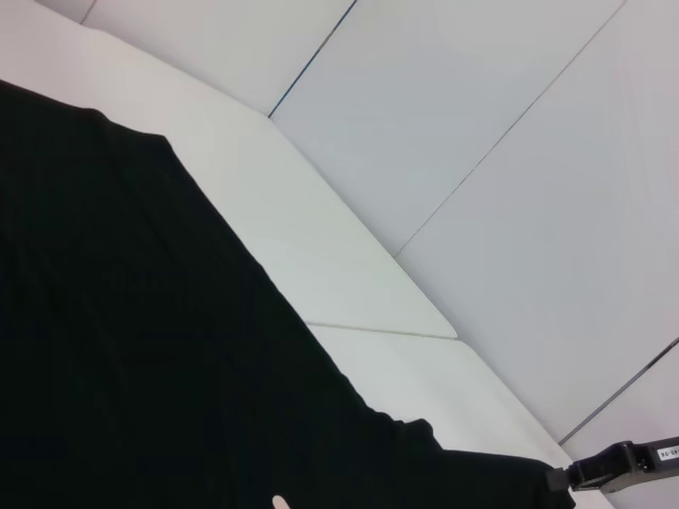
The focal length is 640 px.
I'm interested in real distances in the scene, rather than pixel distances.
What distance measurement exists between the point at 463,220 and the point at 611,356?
28.9 centimetres

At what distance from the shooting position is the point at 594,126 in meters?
0.904

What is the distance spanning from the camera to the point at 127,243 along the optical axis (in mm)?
521

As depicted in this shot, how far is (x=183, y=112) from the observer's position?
89.3 centimetres

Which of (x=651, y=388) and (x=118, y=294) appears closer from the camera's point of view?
(x=118, y=294)

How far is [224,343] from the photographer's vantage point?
1.659 ft

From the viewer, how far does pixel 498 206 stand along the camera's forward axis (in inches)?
38.30

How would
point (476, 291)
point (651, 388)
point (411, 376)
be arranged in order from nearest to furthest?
point (411, 376), point (651, 388), point (476, 291)

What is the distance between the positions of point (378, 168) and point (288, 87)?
25.3 centimetres

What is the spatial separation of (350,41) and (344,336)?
26.06 inches

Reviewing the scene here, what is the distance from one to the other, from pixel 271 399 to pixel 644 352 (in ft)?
1.877

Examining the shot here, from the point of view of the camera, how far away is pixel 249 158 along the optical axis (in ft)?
3.097

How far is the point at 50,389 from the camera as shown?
35.3cm

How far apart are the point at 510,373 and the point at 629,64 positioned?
458 millimetres

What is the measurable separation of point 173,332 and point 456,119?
69.2cm

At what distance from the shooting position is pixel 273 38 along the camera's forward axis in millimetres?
1110

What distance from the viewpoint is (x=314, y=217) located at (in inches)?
36.76

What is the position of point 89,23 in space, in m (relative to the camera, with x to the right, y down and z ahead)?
(-0.346, -0.336, 0.931)

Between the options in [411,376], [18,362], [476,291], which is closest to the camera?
[18,362]

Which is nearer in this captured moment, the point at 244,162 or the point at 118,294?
the point at 118,294

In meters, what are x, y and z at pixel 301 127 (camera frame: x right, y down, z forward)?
(-0.056, -0.242, 1.192)

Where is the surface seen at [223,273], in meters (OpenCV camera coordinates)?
(-0.100, 0.013, 0.593)

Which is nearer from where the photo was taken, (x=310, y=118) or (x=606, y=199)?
(x=606, y=199)
